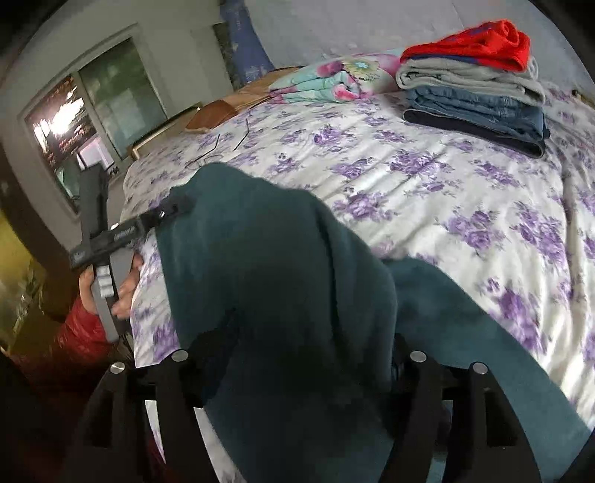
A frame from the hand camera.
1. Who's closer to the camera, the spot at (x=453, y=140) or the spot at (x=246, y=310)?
the spot at (x=246, y=310)
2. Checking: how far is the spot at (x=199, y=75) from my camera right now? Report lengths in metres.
1.226 m
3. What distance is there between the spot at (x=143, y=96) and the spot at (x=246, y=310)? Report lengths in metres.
1.982 m
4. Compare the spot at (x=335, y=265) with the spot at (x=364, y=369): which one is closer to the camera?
the spot at (x=364, y=369)
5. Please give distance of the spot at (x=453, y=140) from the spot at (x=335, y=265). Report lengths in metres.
0.276 m
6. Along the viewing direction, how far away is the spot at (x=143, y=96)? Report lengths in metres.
1.138 m
